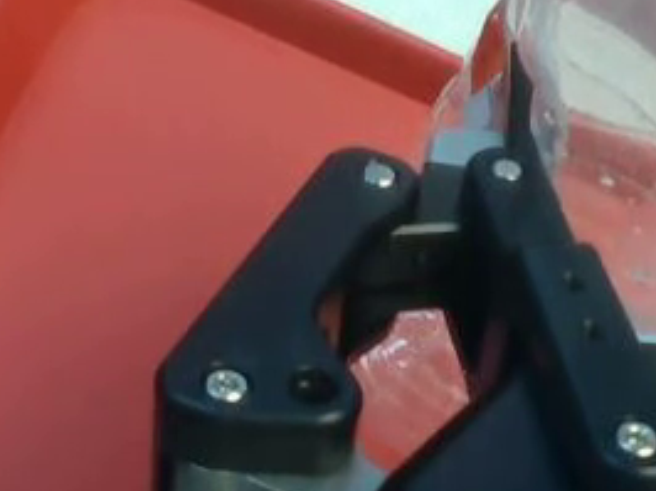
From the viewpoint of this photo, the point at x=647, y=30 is 20.1cm away.
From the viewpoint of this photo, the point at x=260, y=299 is 16.8cm away.
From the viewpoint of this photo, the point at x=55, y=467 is 36.0cm away.
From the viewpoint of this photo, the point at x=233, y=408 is 15.3cm away.
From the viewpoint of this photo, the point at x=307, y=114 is 40.5cm away.
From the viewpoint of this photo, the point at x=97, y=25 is 40.7cm away.
